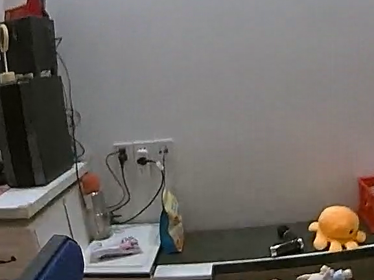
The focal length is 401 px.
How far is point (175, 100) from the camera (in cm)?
151.7
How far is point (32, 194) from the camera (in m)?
1.111
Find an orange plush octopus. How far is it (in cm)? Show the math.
Position in the image: (338, 227)
Endpoints: (311, 235), (360, 222)
Apparent size = √((360 − 311)² + (235 − 222)²) = 51 px
Real size ≈ 17.5 cm
Depth = focal length × real size / apparent size = 401 × 17.5 / 51 = 137.6 cm
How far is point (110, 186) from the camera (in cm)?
154.1
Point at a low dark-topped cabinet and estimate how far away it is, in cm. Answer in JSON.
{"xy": [236, 247], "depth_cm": 140.0}
